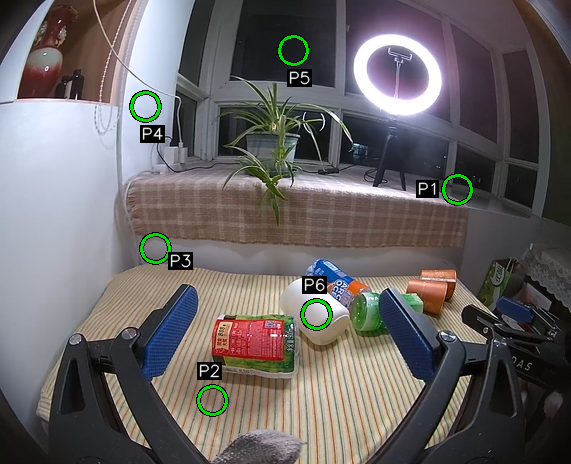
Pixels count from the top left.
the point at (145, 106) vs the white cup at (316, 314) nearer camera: the white cup at (316, 314)
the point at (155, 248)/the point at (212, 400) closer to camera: the point at (212, 400)
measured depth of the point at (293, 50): 937 millimeters
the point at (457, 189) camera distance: 1216 millimeters
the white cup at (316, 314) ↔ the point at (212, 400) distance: 179 millimeters
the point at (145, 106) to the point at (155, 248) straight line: 393 millimeters
